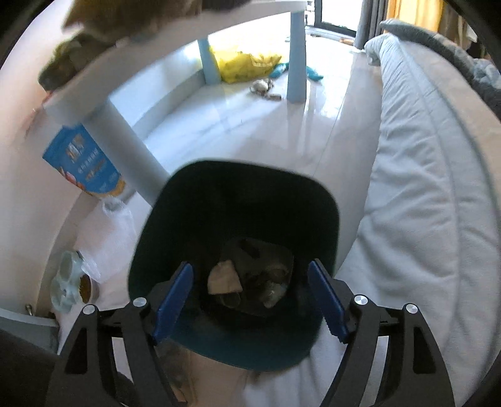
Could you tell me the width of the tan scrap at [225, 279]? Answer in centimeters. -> About 6.9 cm across.
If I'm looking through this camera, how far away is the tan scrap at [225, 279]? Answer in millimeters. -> That's 405 mm.
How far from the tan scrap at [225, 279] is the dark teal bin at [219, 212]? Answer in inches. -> The distance is about 6.3 in.
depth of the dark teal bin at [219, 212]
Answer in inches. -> Somewhere near 13.5 in.
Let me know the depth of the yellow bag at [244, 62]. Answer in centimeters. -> Roughly 71.5 cm.
